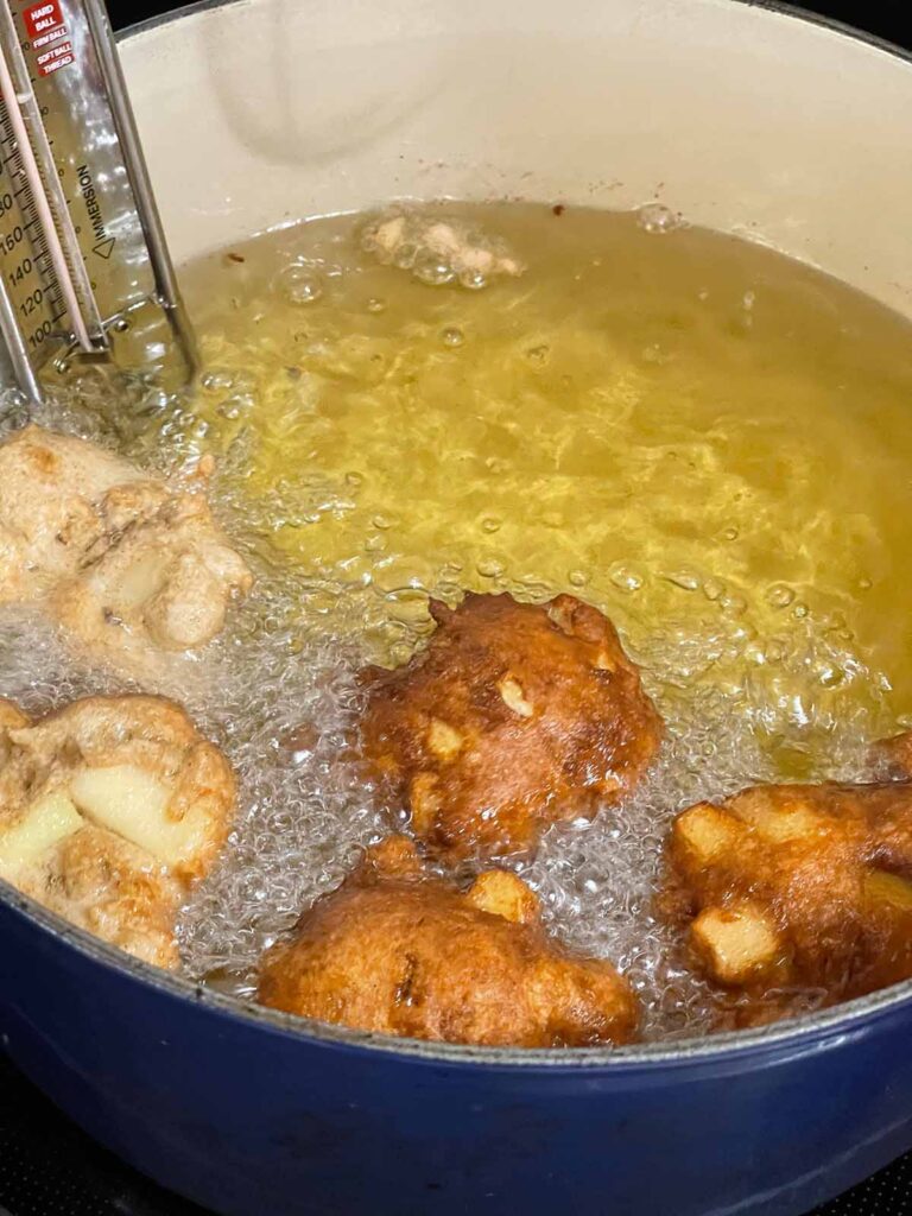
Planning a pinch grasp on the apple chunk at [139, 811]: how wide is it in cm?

Around 1.4 centimeters

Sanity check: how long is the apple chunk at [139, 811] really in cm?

Around 3.0 centimeters

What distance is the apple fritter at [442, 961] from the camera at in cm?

Around 41.7 centimeters

